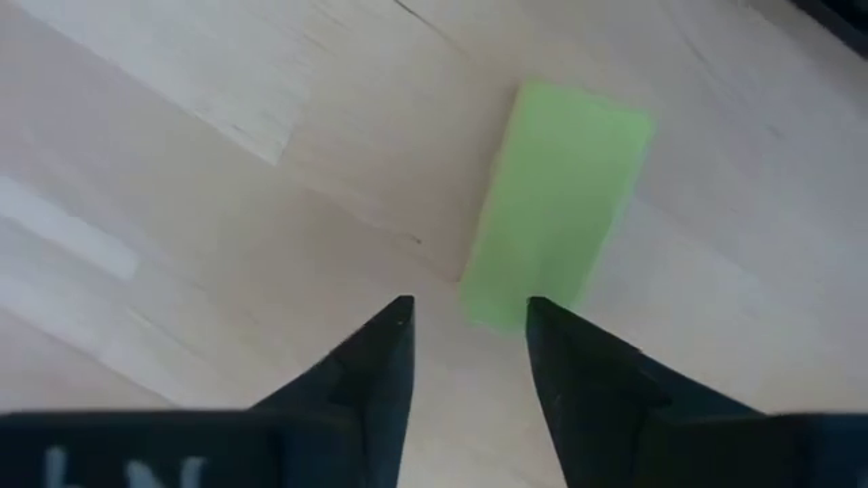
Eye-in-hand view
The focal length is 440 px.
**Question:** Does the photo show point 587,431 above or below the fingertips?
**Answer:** below

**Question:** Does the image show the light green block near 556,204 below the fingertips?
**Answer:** no

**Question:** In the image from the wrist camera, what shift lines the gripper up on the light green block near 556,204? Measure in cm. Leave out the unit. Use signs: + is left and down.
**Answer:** [-2.2, -2.5]

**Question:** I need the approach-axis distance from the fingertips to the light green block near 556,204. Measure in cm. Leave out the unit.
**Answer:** 1.4

